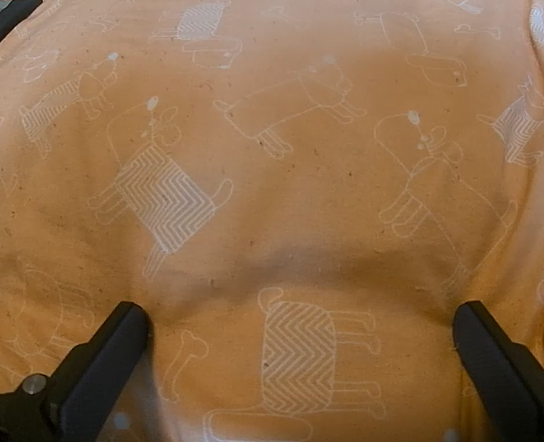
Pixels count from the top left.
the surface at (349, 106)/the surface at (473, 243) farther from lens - the surface at (349, 106)
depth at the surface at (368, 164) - 13cm
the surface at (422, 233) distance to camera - 11cm
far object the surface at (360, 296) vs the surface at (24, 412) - the surface at (360, 296)
